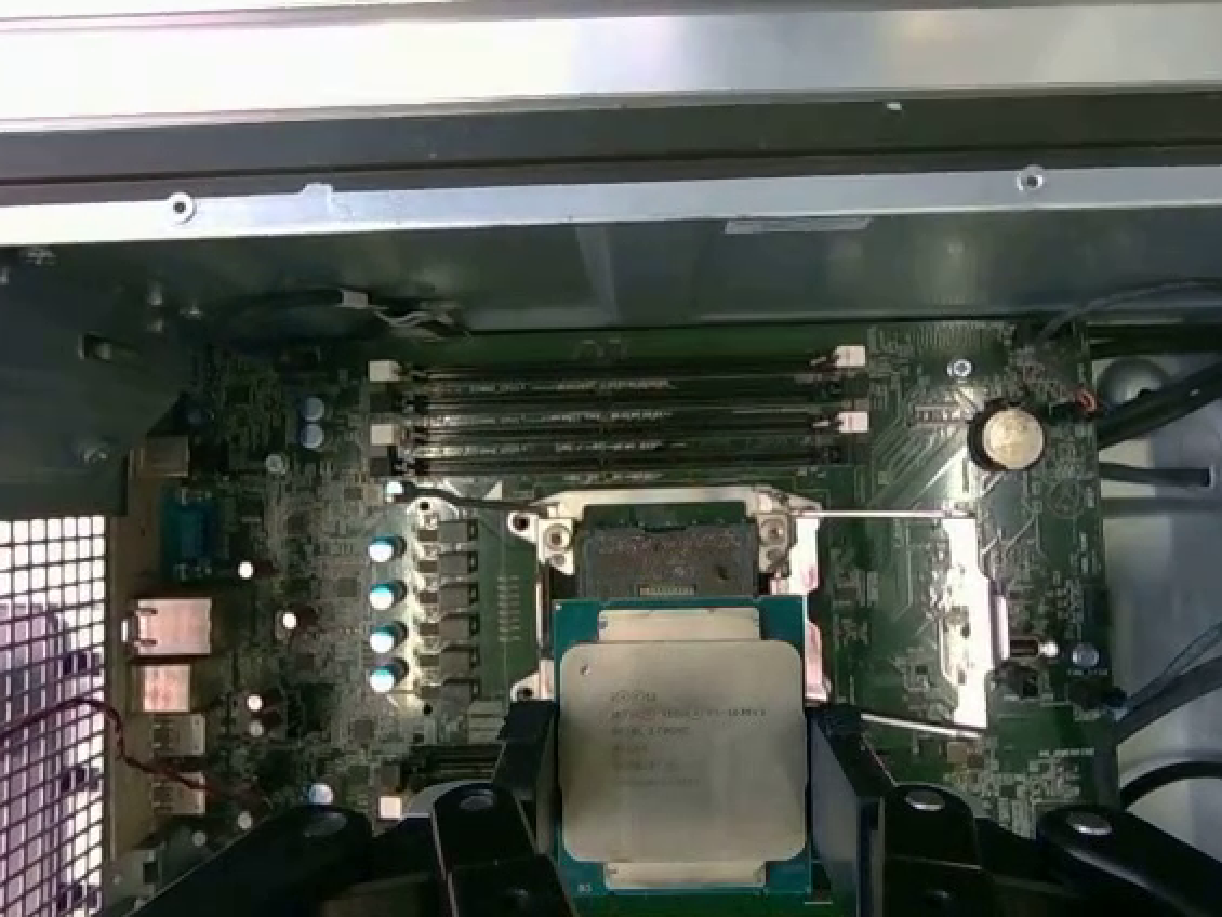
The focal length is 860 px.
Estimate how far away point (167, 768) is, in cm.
26.2
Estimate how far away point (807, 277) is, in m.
0.230
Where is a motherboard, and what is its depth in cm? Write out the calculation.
Location: (388, 515)
Edge pixels: (160, 579), (1103, 577)
Size in pixels = sqrt((1103 - 160)^2 + (579 - 577)^2) = 943 px
Physical size: about 30.5 cm
Depth = focal length * physical size / size in pixels = 860 * 30.5 / 943 = 27.8 cm
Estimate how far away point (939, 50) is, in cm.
31.1
